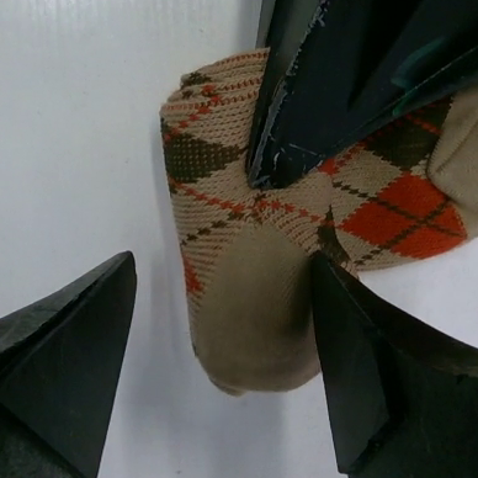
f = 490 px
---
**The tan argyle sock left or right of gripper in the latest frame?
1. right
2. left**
1

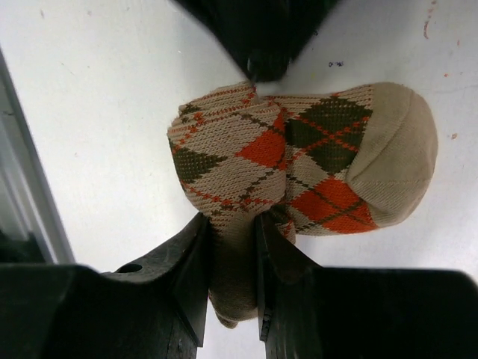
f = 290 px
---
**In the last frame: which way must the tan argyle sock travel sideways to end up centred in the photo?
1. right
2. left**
2

